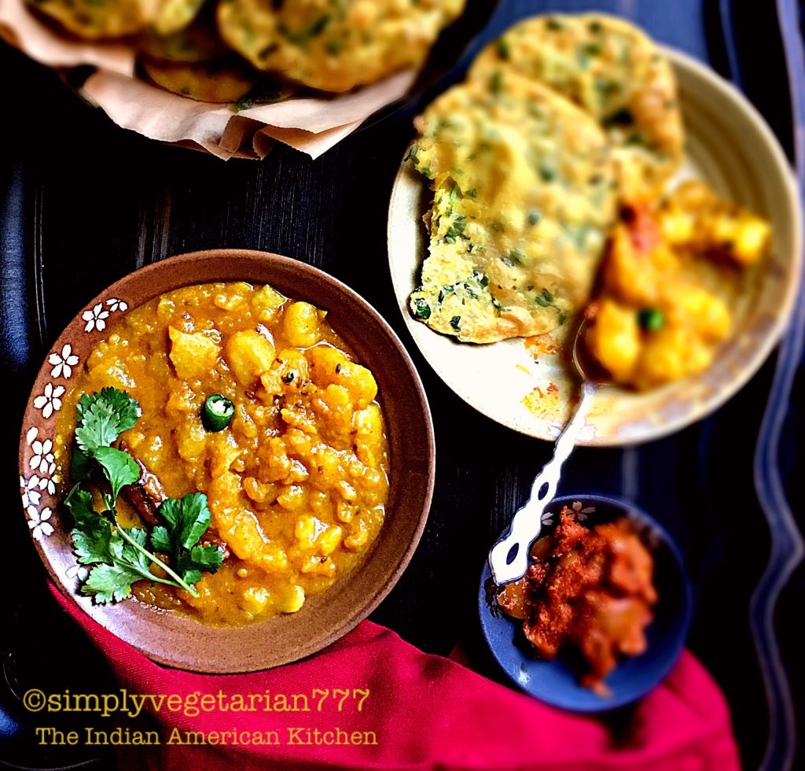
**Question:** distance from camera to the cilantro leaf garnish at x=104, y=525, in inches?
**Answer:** Close to 20.3 inches.

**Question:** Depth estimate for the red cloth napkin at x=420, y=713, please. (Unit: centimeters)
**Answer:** 52.0 centimeters, roughly.

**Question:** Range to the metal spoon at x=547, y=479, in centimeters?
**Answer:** Around 51.2 centimeters.

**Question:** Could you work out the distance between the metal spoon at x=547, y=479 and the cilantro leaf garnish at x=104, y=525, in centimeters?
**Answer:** Best guess: 18.7 centimeters.

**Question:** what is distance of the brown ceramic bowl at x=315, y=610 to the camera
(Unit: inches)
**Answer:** 20.9 inches, roughly.

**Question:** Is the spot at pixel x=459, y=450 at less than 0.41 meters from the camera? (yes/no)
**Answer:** no

